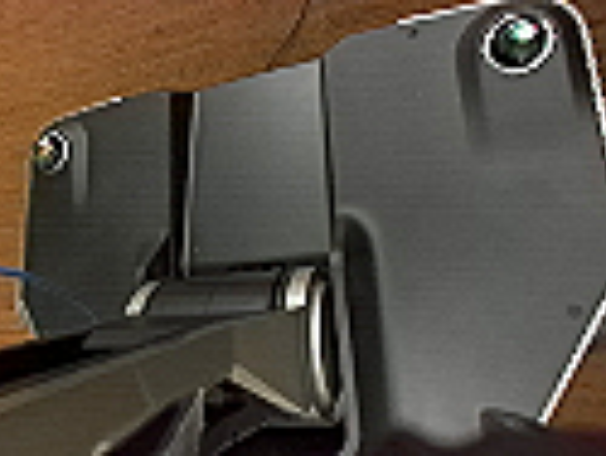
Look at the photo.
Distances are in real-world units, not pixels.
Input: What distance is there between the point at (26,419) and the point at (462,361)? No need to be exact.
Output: 13 inches
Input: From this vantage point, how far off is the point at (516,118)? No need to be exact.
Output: 15 inches
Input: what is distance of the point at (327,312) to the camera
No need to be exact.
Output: 14 inches
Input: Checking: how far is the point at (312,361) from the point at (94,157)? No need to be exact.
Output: 15 inches
